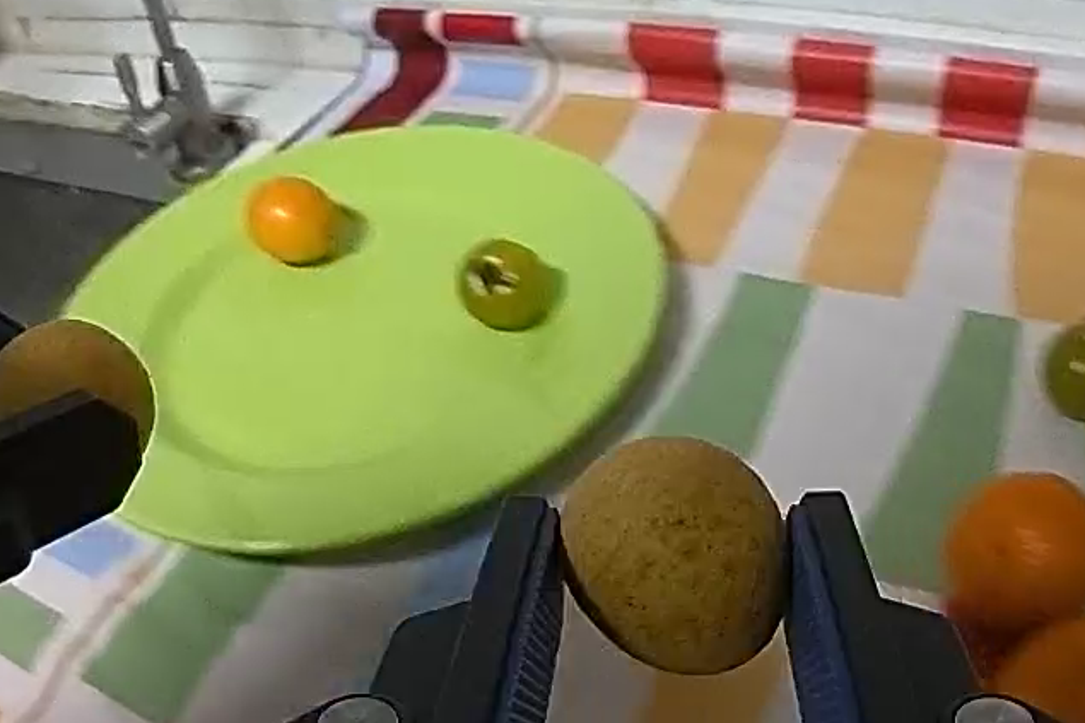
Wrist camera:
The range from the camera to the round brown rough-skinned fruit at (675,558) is 11 cm.
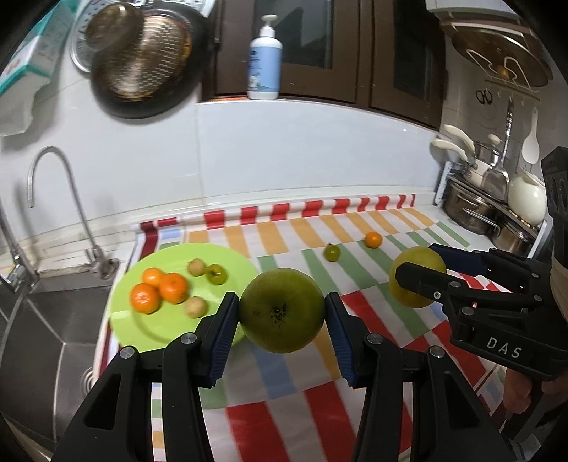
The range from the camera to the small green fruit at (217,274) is 29 cm.
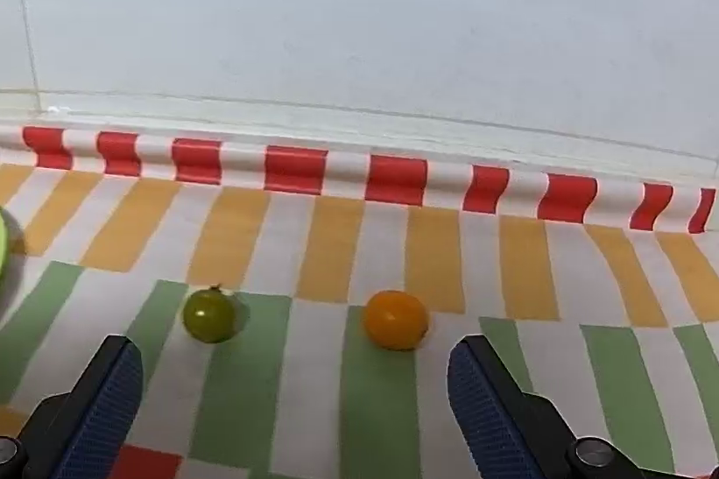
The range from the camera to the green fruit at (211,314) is 28 cm.
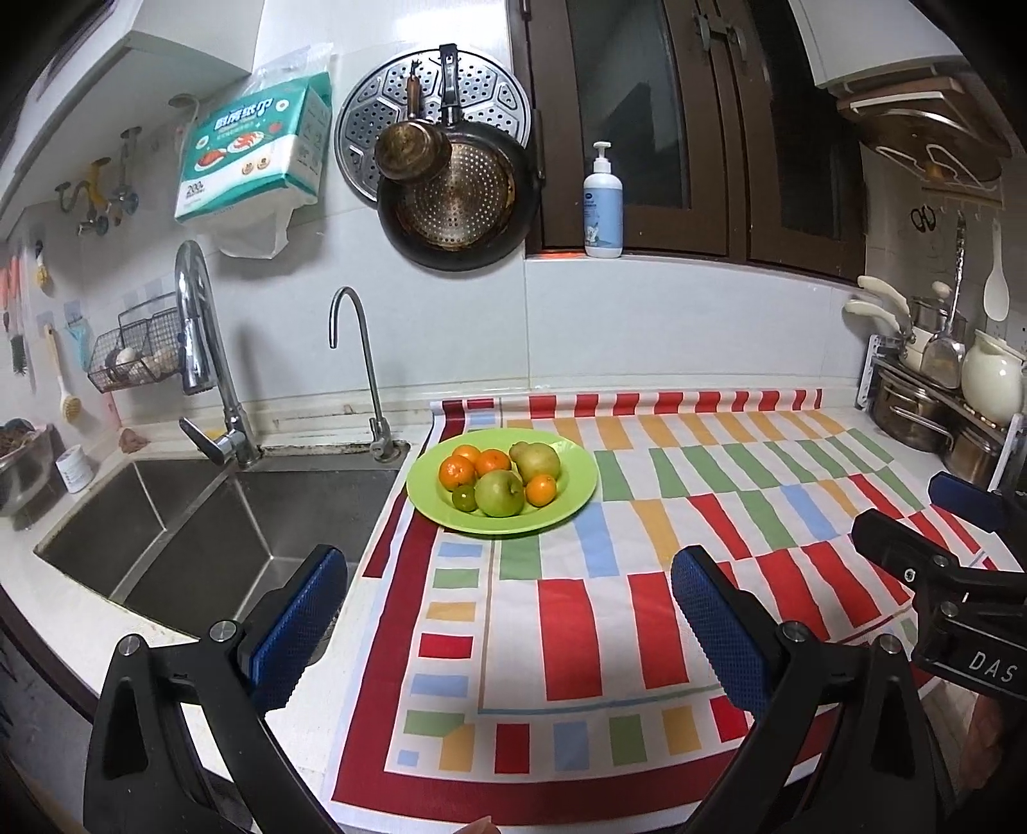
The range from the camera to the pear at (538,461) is 43 cm.
